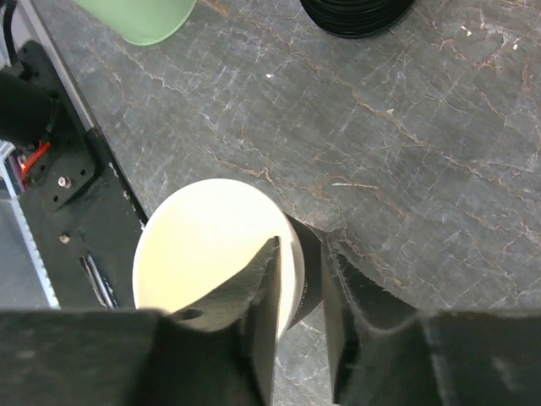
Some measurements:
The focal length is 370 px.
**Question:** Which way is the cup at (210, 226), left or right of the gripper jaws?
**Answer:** The answer is left.

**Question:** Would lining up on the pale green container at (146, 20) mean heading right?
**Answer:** Nope.

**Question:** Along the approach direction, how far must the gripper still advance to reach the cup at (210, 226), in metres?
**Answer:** Approx. 0.024 metres.

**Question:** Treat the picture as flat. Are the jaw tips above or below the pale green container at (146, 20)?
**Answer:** In the picture, the jaw tips are below the pale green container at (146, 20).

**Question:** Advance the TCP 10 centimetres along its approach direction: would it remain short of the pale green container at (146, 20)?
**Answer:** Yep.

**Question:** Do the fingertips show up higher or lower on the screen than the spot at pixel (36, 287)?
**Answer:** The fingertips are higher in the picture.

